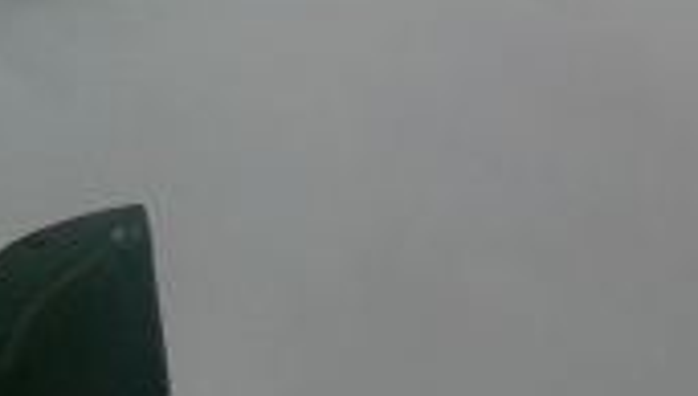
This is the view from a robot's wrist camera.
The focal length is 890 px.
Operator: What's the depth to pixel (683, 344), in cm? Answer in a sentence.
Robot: The camera is 18.9 centimetres from pixel (683, 344).
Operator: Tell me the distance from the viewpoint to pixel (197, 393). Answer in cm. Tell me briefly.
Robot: Roughly 20.5 centimetres.
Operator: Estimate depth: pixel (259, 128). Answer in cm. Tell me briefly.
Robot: Maybe 24.6 centimetres.
